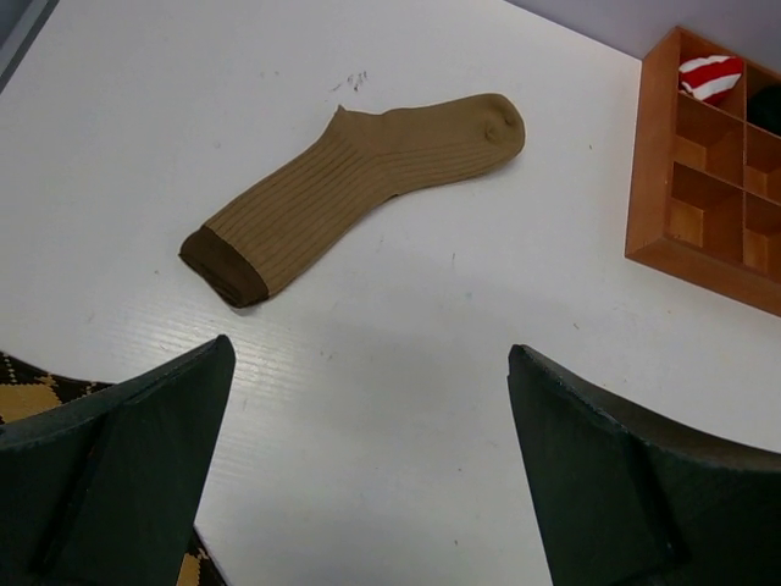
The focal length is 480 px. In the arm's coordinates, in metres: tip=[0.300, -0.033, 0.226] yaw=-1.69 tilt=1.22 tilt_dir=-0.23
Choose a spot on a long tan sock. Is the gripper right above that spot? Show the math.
Long tan sock: at (261, 241)
Spot straight below the gripper: (299, 412)
Gap right in the image ~ -0.038 m
Gap up in the image ~ 0.124 m
Image right, in the arm's axes = (cos(yaw), sin(yaw)) = (cos(-1.69), sin(-1.69)) = (-0.119, -0.993)
Image up, in the arm's axes = (-sin(yaw), cos(yaw)) = (0.993, -0.119)
Move = gap right * image right + gap up * image up = -0.038 * (-0.119, -0.993) + 0.124 * (0.993, -0.119) = (0.128, 0.023) m
Target = tip + move = (0.300, -0.033) + (0.128, 0.023) = (0.428, -0.010) m
Distance to move = sqrt(0.128**2 + 0.023**2) = 0.130 m
Lined up (within 0.02 m)? 0.130 >= 0.02, so no
